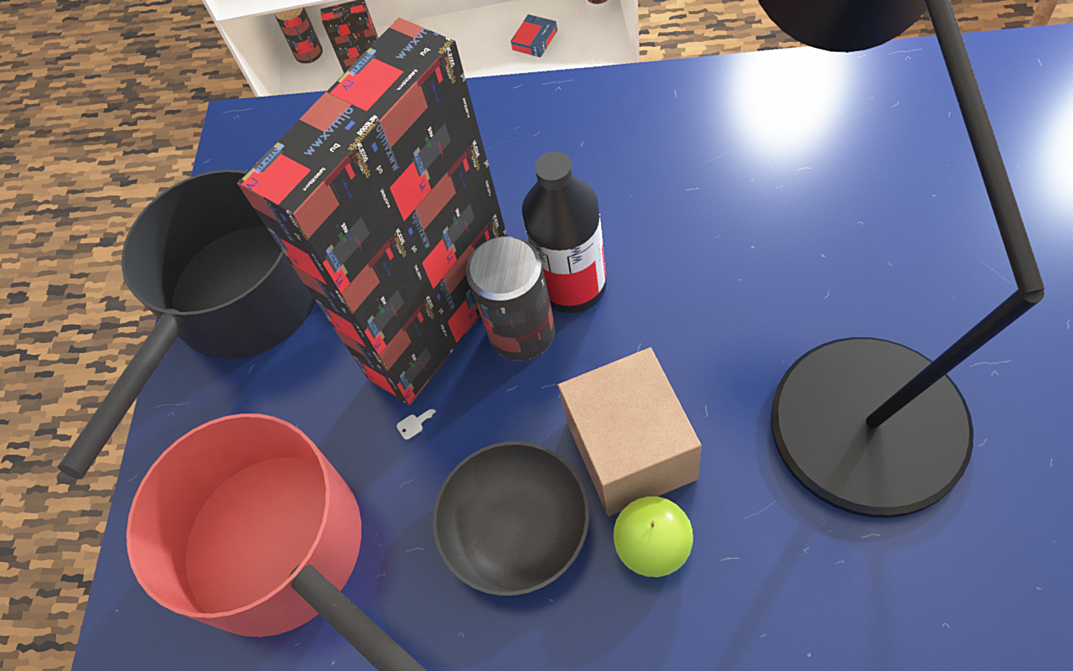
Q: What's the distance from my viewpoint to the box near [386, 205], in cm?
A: about 66.4 cm
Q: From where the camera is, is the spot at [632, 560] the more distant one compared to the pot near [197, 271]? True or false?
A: false
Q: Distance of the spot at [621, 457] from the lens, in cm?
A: about 71.0 cm
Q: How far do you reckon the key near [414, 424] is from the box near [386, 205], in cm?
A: about 24.9 cm
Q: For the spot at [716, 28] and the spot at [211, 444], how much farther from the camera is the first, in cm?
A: about 114.7 cm
